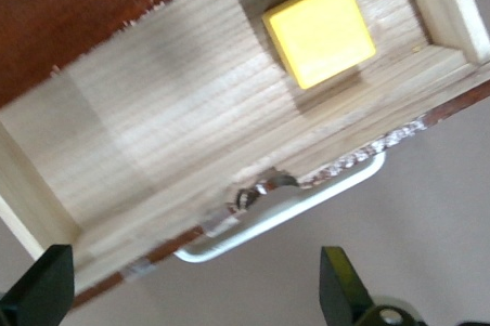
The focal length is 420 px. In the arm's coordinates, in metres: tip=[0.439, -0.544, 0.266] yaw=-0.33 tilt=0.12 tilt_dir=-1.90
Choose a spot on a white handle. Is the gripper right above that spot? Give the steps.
White handle: at (285, 208)
Spot straight below the gripper: (209, 151)
Offset right in the picture ≈ 0.052 m
Offset up in the picture ≈ -0.033 m
Picture right, in the arm's axes = (cos(yaw), sin(yaw)) = (cos(-0.33), sin(-0.33)) = (0.946, -0.324)
Picture up, in the arm's axes = (-sin(yaw), cos(yaw)) = (0.324, 0.946)
Move = offset right * picture right + offset up * picture up = 0.052 * (0.946, -0.324) + (-0.033) * (0.324, 0.946) = (0.038, -0.048) m
Target = tip + move = (0.439, -0.544) + (0.038, -0.048) = (0.477, -0.592) m
Distance to move = sqrt(0.038^2 + (-0.048)^2) = 0.061 m
Lined up (within 0.02 m)? 0.061 >= 0.02, so no
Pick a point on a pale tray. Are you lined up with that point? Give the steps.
Pale tray: at (145, 127)
Spot straight below the gripper: (209, 151)
Offset right in the picture ≈ -0.046 m
Offset up in the picture ≈ 0.020 m
Picture right, in the arm's axes = (cos(yaw), sin(yaw)) = (cos(-0.33), sin(-0.33)) = (0.946, -0.324)
Picture up, in the arm's axes = (-sin(yaw), cos(yaw)) = (0.324, 0.946)
Move = offset right * picture right + offset up * picture up = -0.046 * (0.946, -0.324) + 0.020 * (0.324, 0.946) = (-0.037, 0.034) m
Target = tip + move = (0.439, -0.544) + (-0.037, 0.034) = (0.402, -0.510) m
Distance to move = sqrt((-0.037)^2 + 0.034^2) = 0.050 m
Lined up (within 0.02 m)? 0.050 >= 0.02, so no
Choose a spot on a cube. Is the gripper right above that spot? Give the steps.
Cube: at (318, 33)
Spot straight below the gripper: (209, 151)
Offset right in the picture ≈ 0.067 m
Offset up in the picture ≈ 0.086 m
Picture right, in the arm's axes = (cos(yaw), sin(yaw)) = (cos(-0.33), sin(-0.33)) = (0.946, -0.324)
Picture up, in the arm's axes = (-sin(yaw), cos(yaw)) = (0.324, 0.946)
Move = offset right * picture right + offset up * picture up = 0.067 * (0.946, -0.324) + 0.086 * (0.324, 0.946) = (0.091, 0.060) m
Target = tip + move = (0.439, -0.544) + (0.091, 0.060) = (0.530, -0.484) m
Distance to move = sqrt(0.091^2 + 0.060^2) = 0.109 m
Lined up (within 0.02 m)? 0.109 >= 0.02, so no
